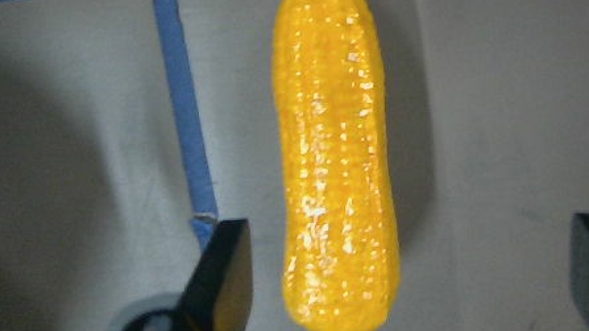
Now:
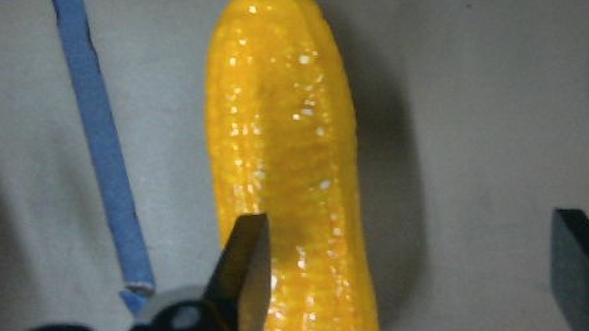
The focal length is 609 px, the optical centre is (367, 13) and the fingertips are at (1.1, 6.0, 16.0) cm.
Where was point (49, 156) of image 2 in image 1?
[139, 108]
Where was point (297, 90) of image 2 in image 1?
[344, 43]
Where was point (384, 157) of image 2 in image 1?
[405, 106]
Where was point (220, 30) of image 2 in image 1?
[288, 0]
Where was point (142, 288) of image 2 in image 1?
[207, 217]
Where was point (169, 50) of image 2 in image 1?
[239, 23]
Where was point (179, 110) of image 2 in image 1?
[245, 70]
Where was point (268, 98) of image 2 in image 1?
[323, 48]
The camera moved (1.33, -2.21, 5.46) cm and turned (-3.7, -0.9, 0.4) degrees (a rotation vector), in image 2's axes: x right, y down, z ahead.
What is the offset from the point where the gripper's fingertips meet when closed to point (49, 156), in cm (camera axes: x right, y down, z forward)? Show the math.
Match in image 1: (139, 108)
Lens distortion: small
Without the rotation = (139, 108) rotated by (3.7, 0.9, -0.4) degrees = (152, 69)
Parallax in x = 152 - 49 = 103 px
Pixels from centre = 152 - 367 = -215 px
Depth = (focal length * move right - pixels from centre * move ahead) / parallax = (609 * 1.33 - (-215) * 5.46) / 103 = (809.97 - (-1173.9)) / 103 = 1983.87 / 103 = 19.3 cm
Right of the camera = (x - centre x) * depth / focal length = (49 - 367) * 19.3 / 609 = -10.1 cm
Down from the camera = (y - centre y) * depth / focal length = (156 - 13) * 19.3 / 609 = 4.5 cm
From the fingertips = (right, down, depth) - fingertips = (-10.1, 4.5, 19.3) - (1.1, 6.0, 16.0) = (-11.2, -1.5, 3.3) cm
Between the fingers? no
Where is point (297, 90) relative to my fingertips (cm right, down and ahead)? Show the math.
Match in image 1: (344, 43)
Lens distortion: small
Without the rotation = (344, 43) rotated by (3.7, 0.9, -0.4) degrees = (354, 4)
Parallax in y = 4 - 90 = -86 px
Pixels from centre = 4 - 13 = -9 px
Depth = (focal length * move down - pixels from centre * move ahead) / parallax = (609 * (-2.21) - (-9) * 5.46) / (-86) = (-1345.89 - (-49.14)) / (-86) = -1296.75 / (-86) = 15.1 cm
Right of the camera = (x - centre x) * depth / focal length = (297 - 367) * 15.1 / 609 = -1.7 cm
Down from the camera = (y - centre y) * depth / focal length = (90 - 13) * 15.1 / 609 = 1.9 cm
From the fingertips = (right, down, depth) - fingertips = (-1.7, 1.9, 15.1) - (1.1, 6.0, 16.0) = (-2.8, -4.1, -0.9) cm
Between the fingers? no
